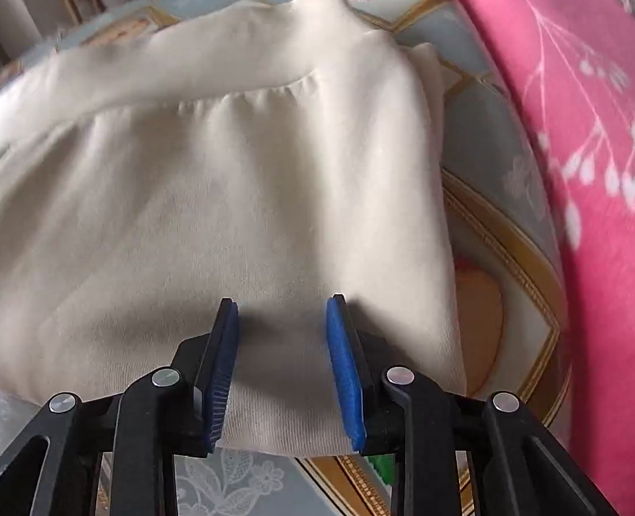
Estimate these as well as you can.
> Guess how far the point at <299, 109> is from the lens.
About 16.0 cm.
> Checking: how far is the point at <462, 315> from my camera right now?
Maybe 12.5 cm.
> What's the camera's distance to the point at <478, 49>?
It's 19.9 cm away.
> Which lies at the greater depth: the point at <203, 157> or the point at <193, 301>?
I think the point at <203, 157>.
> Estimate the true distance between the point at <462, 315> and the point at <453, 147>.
Straight line: 8.2 cm.
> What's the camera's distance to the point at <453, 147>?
The depth is 15.7 cm.
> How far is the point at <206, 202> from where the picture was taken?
Its depth is about 14.0 cm.
